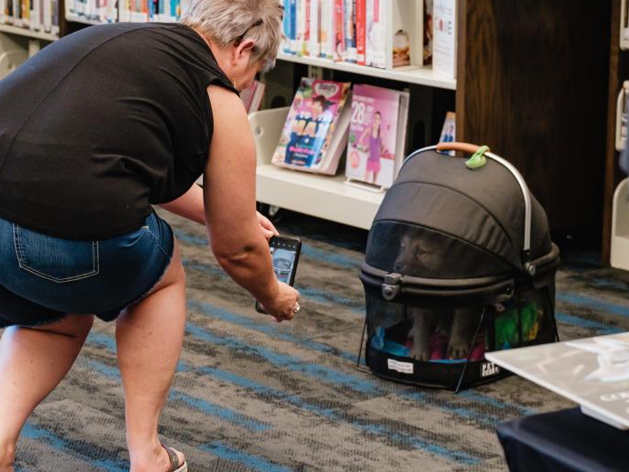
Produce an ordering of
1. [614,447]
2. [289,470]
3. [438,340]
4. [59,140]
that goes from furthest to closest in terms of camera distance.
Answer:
[438,340] → [289,470] → [59,140] → [614,447]

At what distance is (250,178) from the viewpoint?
3.40 m

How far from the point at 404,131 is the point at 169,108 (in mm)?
3447

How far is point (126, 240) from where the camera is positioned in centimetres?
331

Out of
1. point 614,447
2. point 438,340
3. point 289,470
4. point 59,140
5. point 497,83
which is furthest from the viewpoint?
point 497,83

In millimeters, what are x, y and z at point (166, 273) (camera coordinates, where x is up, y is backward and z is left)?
(-68, -3602, 268)

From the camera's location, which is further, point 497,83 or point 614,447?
point 497,83

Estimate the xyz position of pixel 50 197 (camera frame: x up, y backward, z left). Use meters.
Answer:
(0.06, -3.19, 0.42)

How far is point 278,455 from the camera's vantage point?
403 centimetres

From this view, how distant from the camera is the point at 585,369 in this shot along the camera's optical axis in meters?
2.15

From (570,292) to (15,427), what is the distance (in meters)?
2.69

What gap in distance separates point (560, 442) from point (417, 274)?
2.49 metres

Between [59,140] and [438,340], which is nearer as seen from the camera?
[59,140]

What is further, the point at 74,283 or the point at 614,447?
the point at 74,283

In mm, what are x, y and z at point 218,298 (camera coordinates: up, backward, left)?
(-184, -5840, 282)

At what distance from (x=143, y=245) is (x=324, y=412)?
1.14 metres

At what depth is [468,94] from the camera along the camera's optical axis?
19.5 ft

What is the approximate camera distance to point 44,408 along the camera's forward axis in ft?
14.5

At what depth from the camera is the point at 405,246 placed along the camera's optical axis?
15.1 ft

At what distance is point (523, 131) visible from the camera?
6237 mm

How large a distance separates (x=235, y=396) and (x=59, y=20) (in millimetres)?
4224

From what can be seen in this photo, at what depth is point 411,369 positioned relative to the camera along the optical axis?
15.3 ft

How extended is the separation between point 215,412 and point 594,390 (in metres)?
2.41
